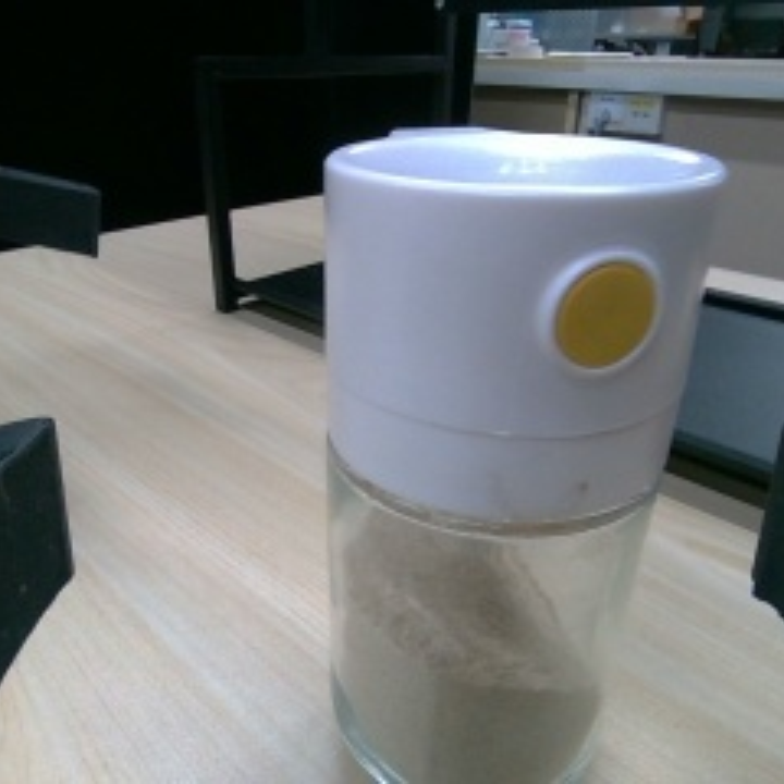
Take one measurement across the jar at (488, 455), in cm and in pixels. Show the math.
Actual span ≈ 5.6 cm
Opposite edges: (328, 455), (664, 455)
Apparent span = 664 − 328 = 336 px
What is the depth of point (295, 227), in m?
0.611
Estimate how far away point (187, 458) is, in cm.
28.8
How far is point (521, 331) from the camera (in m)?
0.097
